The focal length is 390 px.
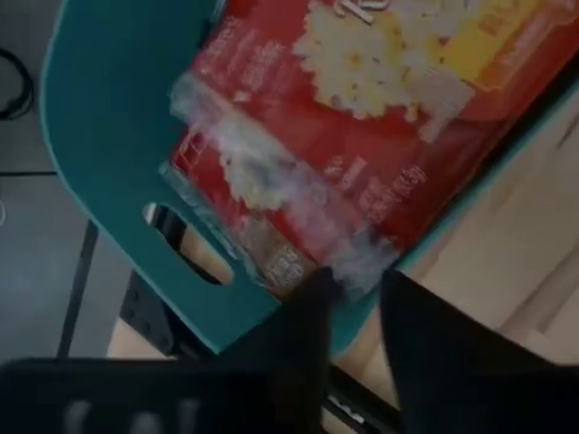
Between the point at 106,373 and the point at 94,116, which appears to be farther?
the point at 94,116

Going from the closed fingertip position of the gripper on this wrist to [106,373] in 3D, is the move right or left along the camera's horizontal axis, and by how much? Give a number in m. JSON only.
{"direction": "left", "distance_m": 0.037}

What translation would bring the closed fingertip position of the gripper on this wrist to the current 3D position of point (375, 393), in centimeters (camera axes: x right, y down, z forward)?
(3.9, 10.1, 15.4)

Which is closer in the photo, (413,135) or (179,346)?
(413,135)

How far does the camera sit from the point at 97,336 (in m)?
1.766

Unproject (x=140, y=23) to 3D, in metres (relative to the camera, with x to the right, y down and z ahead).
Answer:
(-0.071, -0.093, 0.195)

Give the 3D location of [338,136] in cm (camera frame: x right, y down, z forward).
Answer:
(2.0, -3.2, 15.4)

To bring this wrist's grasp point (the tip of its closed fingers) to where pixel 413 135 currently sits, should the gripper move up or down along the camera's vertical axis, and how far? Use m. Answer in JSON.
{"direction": "up", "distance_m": 0.050}

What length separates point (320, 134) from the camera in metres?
0.158

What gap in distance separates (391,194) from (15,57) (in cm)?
202.5

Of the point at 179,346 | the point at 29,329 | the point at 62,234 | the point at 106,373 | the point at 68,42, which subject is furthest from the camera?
the point at 29,329

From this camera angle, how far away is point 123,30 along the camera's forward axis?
0.191 metres

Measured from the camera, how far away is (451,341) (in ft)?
0.206

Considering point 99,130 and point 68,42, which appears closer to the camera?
point 68,42

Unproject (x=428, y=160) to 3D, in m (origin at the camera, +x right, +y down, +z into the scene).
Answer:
(0.050, -0.020, 0.137)

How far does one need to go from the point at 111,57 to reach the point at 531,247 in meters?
0.236

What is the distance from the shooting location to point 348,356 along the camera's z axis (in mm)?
267

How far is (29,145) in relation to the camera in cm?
175.7

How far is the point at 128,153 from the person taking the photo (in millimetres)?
213

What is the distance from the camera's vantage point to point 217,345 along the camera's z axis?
162mm

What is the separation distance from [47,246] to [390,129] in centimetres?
203.5

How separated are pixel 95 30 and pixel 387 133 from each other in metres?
0.137

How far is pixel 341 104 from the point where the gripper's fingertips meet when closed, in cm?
7.9

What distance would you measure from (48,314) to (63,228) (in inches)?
18.10

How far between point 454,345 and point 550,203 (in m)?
0.176

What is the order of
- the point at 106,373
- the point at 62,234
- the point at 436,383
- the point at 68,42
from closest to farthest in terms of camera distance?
the point at 106,373
the point at 436,383
the point at 68,42
the point at 62,234

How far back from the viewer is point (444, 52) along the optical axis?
0.431 feet
